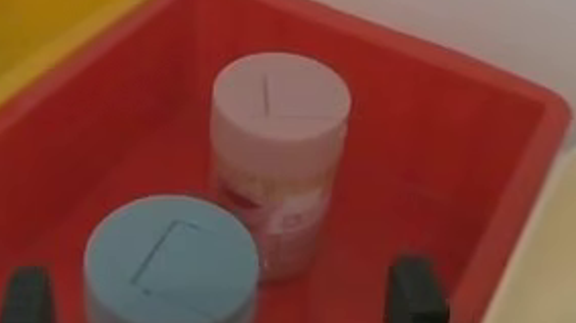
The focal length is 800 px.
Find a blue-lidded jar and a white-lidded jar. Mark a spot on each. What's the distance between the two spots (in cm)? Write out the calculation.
Blue-lidded jar: at (171, 315), depth ≈ 21.1 cm
White-lidded jar: at (279, 155), depth ≈ 27.4 cm
Gap in the image plane ≈ 5.2 cm
Depth gap = 27.4 − 21.1 = 6.3 cm
Straight-line distance = √(gap in the image plane² + depth gap²) = √(5.2² + 6.3²) = 8.2 cm
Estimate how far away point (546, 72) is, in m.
0.386
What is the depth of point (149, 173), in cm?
36.9
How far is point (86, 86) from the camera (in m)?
0.326
